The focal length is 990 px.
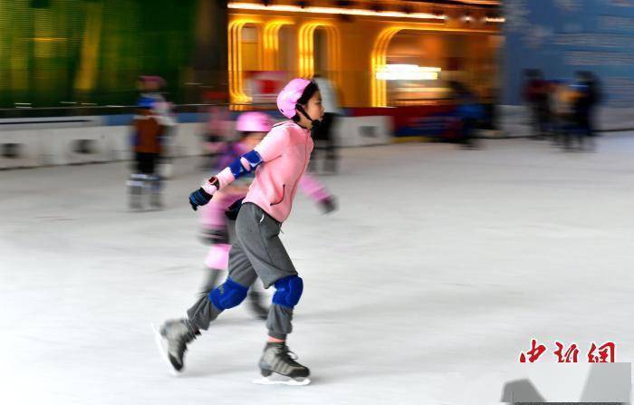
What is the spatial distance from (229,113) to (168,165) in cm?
436

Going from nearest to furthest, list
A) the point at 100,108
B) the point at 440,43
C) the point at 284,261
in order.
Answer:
the point at 284,261, the point at 100,108, the point at 440,43

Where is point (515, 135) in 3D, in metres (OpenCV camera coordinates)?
(5.46, -1.84, 27.30)

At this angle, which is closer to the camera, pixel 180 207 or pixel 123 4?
pixel 180 207

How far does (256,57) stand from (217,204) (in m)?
22.1

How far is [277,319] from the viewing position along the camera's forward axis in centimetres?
505

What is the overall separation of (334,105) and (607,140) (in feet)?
37.1

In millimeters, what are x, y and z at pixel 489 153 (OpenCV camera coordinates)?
(3707, -1051, 21375)

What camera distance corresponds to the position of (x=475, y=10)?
34.4 m

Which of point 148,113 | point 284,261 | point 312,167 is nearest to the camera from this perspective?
point 284,261

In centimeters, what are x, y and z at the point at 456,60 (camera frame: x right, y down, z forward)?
(406, -412, 2883)

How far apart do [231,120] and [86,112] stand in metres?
3.16

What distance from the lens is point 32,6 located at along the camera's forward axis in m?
22.0

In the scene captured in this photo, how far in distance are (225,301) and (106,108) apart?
1723 centimetres

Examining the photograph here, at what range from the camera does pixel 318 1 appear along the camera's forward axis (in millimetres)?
29594

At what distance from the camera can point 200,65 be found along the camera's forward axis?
2566 centimetres

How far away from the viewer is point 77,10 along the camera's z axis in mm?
22844

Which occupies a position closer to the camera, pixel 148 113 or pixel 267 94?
pixel 148 113

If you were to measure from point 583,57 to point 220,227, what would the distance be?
2450 centimetres

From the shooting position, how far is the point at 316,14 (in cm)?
2970

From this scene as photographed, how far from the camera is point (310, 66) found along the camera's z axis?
2959 centimetres

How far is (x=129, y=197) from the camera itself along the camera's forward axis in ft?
44.8

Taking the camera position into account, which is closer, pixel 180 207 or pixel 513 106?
pixel 180 207
